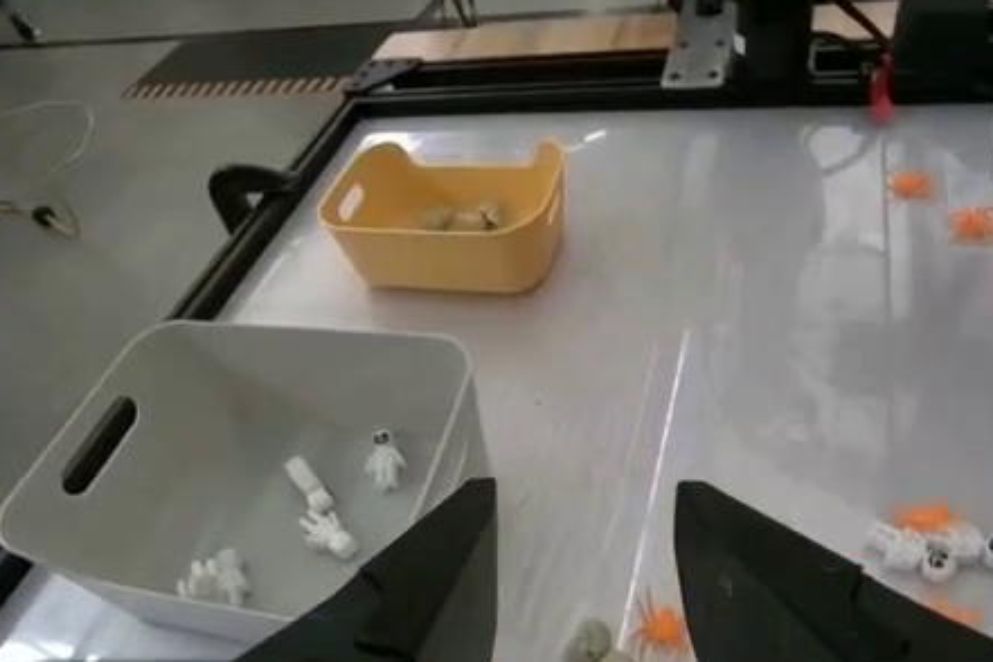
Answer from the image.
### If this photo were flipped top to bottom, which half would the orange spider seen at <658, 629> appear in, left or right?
right

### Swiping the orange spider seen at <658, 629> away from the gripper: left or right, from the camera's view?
right

